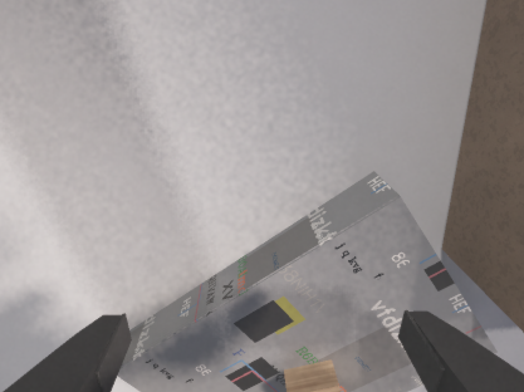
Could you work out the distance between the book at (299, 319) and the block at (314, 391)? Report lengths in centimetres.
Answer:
About 4.7cm.
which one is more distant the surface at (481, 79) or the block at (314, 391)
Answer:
The farther one is the block at (314, 391).
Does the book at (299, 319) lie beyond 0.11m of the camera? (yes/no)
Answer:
Yes.
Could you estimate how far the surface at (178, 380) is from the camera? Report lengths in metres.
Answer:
0.220m or so.
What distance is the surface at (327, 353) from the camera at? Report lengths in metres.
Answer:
Roughly 0.215m from the viewpoint.
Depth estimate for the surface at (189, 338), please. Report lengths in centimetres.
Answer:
It's roughly 20.3cm from the lens.
